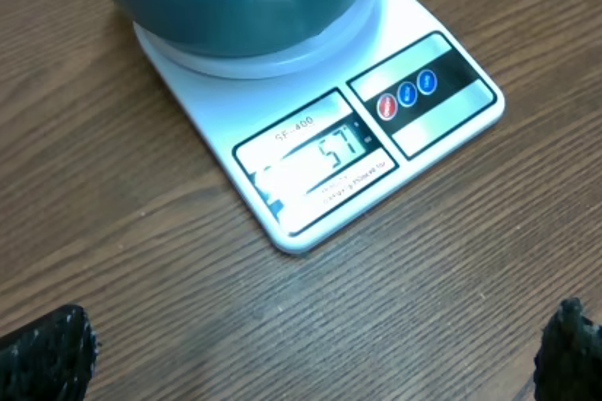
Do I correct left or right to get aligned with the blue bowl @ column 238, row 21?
left
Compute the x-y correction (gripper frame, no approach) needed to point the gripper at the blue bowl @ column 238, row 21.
left: 3.5 cm; up: 4.0 cm
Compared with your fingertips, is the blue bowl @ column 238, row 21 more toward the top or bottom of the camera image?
top
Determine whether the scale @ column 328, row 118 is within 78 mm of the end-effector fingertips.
no
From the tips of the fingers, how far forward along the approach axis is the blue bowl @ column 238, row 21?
approx. 13.0 cm
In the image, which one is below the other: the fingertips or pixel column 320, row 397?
pixel column 320, row 397
